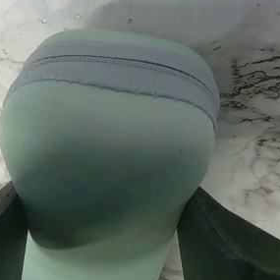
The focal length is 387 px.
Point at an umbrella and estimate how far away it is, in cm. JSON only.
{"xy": [104, 153], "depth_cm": 10.8}
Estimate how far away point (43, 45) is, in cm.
11.6
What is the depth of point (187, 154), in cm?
10.8
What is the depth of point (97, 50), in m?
0.109
